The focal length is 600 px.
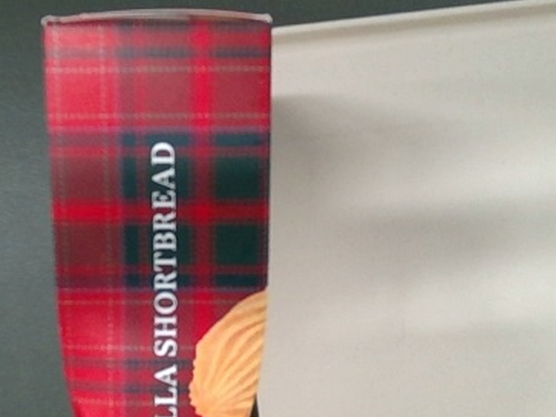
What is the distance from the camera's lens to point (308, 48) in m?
0.271

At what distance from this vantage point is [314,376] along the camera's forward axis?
0.919ft

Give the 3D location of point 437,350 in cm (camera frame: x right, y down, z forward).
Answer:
(7.4, 6.7, 28.6)

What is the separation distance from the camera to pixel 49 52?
0.319 feet

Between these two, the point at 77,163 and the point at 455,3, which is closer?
the point at 77,163

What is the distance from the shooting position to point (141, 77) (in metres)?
0.100

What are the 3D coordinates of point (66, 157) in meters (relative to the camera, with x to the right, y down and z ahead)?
(-0.037, -0.009, 0.100)

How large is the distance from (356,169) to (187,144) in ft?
0.597

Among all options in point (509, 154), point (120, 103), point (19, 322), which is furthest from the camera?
point (509, 154)

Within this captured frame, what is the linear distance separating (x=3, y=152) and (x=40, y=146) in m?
0.017

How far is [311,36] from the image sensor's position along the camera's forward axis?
0.271 meters

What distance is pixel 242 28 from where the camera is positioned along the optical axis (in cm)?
10.1

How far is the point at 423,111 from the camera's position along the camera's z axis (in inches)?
10.98

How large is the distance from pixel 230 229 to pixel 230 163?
0.039 ft

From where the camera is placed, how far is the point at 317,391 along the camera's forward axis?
0.921 ft

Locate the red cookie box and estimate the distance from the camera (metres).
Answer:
(158,241), 0.104 metres

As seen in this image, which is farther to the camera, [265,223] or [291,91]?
[291,91]

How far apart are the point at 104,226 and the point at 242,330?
3.1cm
